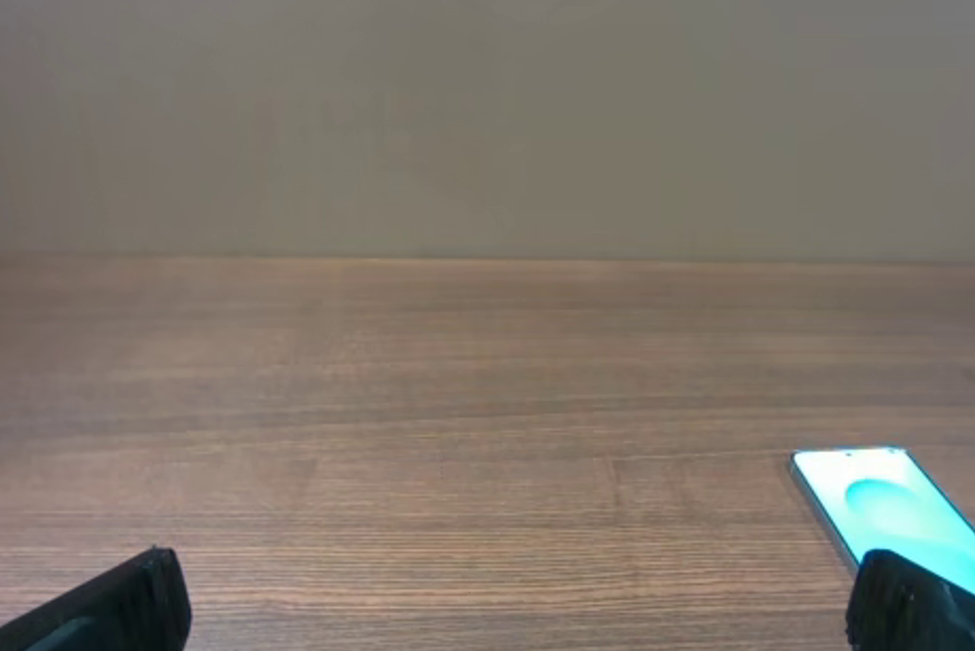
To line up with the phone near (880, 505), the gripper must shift right.
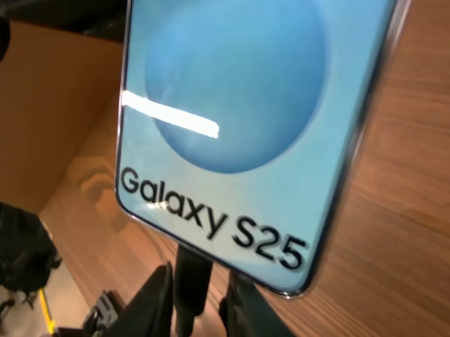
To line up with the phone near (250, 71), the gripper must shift right.
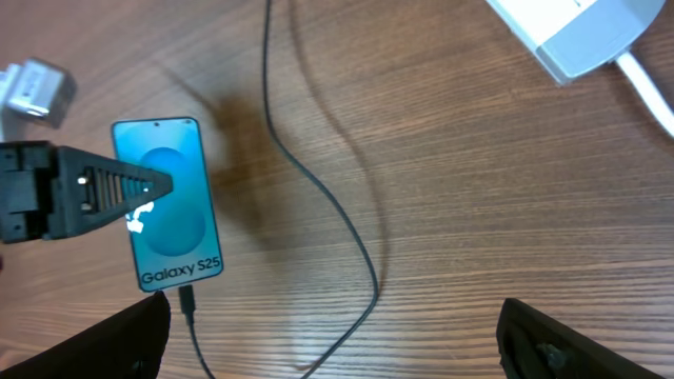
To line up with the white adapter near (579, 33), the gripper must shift right.
